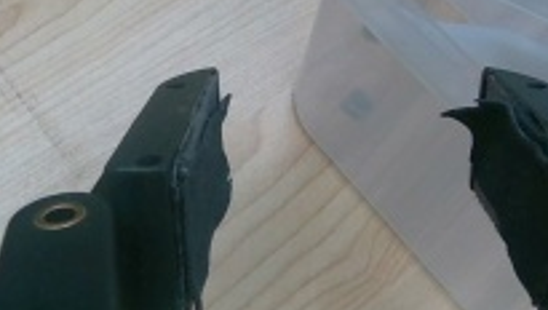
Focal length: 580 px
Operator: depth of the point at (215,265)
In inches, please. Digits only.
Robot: 8.4
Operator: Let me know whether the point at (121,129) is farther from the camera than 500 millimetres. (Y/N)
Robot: N
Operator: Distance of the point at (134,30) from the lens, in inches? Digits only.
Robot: 9.5
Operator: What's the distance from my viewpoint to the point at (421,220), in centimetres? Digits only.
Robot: 22.7
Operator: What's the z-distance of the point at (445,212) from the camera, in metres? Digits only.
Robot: 0.231
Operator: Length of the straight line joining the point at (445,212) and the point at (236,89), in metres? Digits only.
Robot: 0.098
